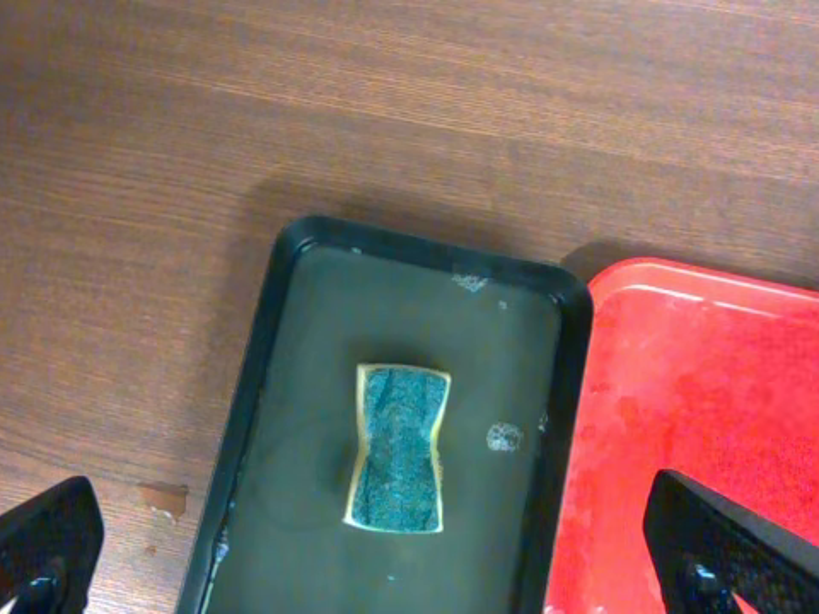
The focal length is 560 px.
Query: With the sponge as reference, answer right or left: where is the red tray @ [753, 376] in the image?
Result: right
Query: Does a 25 cm forward stroke of the gripper leave the fingertips short of the sponge?
Result: nope
Query: Based on this camera view, which vertical direction (up or down) moves the gripper toward the sponge?
Result: down
